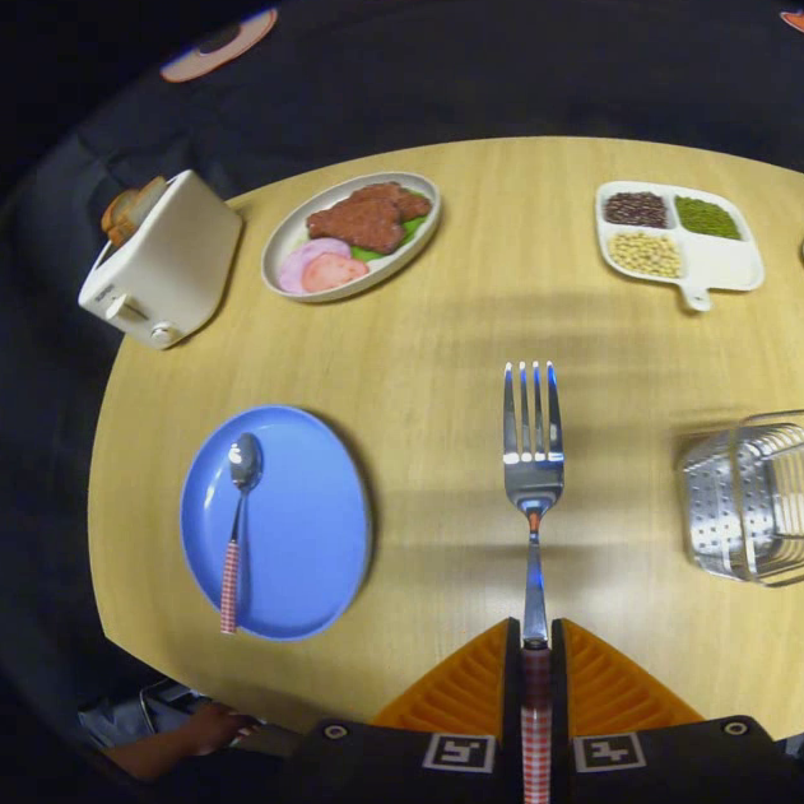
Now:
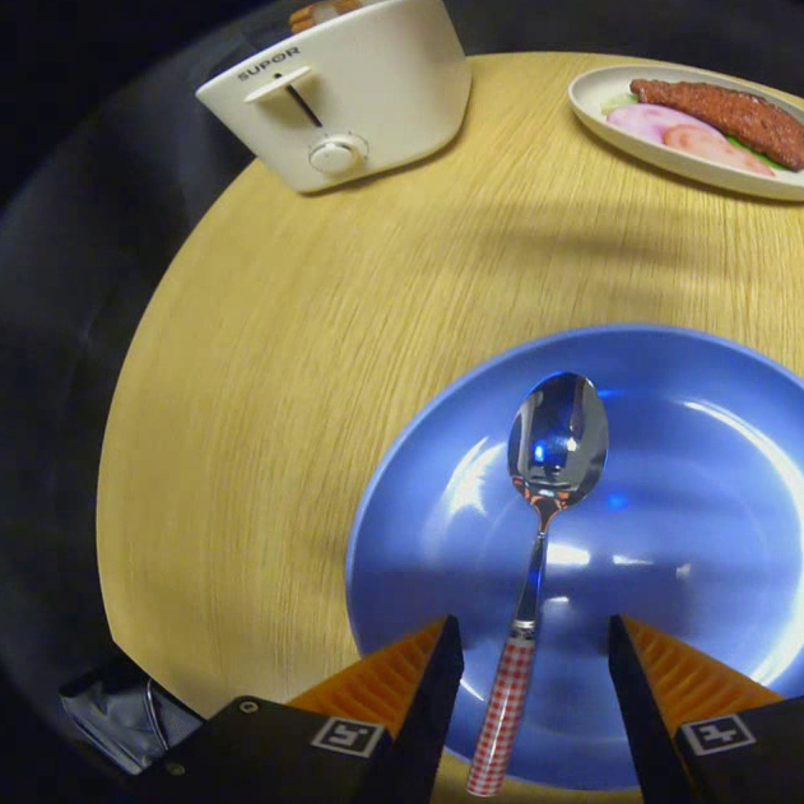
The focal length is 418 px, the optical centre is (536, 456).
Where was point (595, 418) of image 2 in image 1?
[249, 450]
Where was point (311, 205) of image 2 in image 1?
[165, 356]
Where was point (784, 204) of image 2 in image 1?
[369, 290]
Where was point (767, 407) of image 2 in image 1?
[310, 428]
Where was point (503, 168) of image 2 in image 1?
[239, 321]
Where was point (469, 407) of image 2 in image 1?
[211, 455]
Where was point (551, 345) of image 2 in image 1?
[227, 425]
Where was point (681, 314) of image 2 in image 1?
[296, 390]
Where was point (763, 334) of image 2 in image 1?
[334, 387]
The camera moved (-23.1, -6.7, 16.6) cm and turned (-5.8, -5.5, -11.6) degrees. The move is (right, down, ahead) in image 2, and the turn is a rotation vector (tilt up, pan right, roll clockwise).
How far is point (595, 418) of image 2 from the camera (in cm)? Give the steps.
Match in image 1: (249, 450)
Lens distortion: too large to triangulate
Depth ≈ 15.2 cm
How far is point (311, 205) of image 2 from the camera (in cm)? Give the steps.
Match in image 1: (165, 356)
Lens distortion: too large to triangulate
Depth ≈ 20.6 cm
